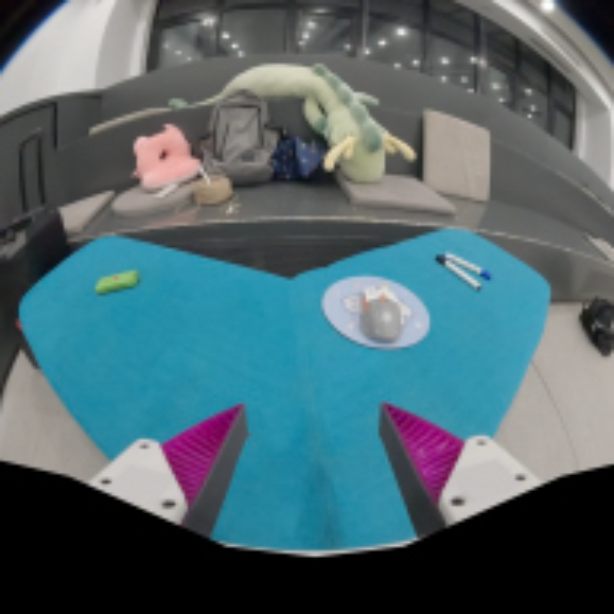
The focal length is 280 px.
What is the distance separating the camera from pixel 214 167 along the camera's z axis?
39.15 inches

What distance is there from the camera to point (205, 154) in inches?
40.01

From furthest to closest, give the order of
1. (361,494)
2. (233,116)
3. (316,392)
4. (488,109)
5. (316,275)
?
(488,109)
(233,116)
(316,275)
(316,392)
(361,494)

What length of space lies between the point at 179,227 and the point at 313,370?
667 millimetres

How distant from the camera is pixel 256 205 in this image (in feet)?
3.027

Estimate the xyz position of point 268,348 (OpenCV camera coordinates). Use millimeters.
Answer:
(-59, 63, 421)

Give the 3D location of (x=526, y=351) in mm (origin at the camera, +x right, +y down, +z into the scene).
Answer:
(447, 93, 430)

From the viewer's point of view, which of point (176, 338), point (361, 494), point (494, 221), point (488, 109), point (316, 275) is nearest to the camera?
point (361, 494)

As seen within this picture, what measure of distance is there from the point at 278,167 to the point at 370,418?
3.623 ft

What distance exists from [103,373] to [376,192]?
1.052 meters

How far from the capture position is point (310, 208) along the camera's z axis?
0.913 metres

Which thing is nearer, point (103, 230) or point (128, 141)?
point (103, 230)

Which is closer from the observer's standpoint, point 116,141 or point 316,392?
point 316,392

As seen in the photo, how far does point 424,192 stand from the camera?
1107 millimetres

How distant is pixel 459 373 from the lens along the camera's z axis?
38.9cm

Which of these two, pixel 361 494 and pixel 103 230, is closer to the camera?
pixel 361 494

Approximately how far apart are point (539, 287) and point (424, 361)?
1.924ft

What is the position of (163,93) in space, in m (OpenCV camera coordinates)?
(-0.972, -1.412, 1.225)

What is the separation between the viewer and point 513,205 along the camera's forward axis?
4.638 ft

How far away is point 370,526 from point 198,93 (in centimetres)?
208.6

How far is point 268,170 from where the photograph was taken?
42.43 inches

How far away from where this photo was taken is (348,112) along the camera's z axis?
919 mm

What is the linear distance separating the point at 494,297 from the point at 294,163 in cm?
94.9
